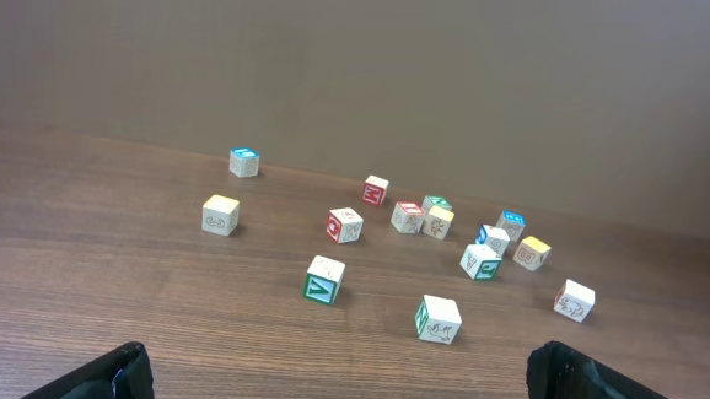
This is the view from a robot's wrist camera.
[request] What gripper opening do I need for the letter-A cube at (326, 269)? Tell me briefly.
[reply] I'd estimate 0.030 meters.
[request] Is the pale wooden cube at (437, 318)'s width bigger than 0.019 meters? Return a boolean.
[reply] True
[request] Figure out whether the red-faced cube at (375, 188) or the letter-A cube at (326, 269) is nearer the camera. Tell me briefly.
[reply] Pretty sure it's the letter-A cube.
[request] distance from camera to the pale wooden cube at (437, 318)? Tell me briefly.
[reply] 0.343 meters.
